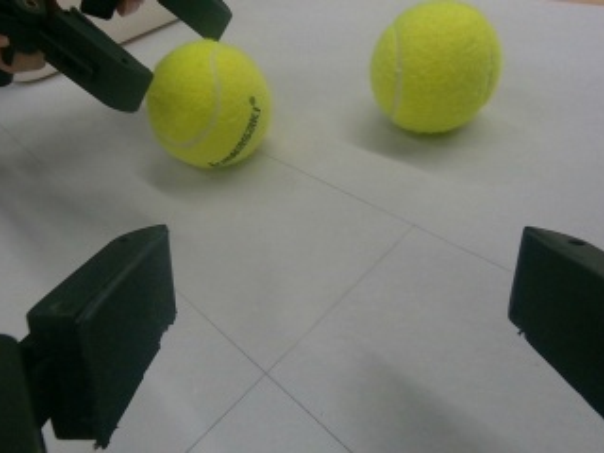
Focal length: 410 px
- From the camera, how far is the point at 134,159 (centimetres)? No need to be exact. Just the number.
= 26
- Say how far the point at 423,85 is from the point at 263,185. Answer in centimetres. No need to be exact. Just the number.
= 10
- Tell me the distance from the camera to the point at 423,85. Answer in centimetres. No need to be exact. Just the number.
= 20
- Between the point at 414,212 and the point at 46,182, what's closest to the camera?
= point at 414,212
- Depth estimate for the point at 227,231, please. Answer in centimetres. No need to be exact. Just the number.
= 20
- Work out how far the point at 263,185 is from the camera's viewpoint. Answer in centimetres. No need to be exact. Just the number.
= 22
- What's the distance from my viewpoint to the point at 357,136 (centimetres)? No need to be exact. Just the number.
= 25
- Please compute the straight-line distance between the point at 46,182 and the point at 227,231. Answer in centimetres. No need to be exact. Just the number.
= 14
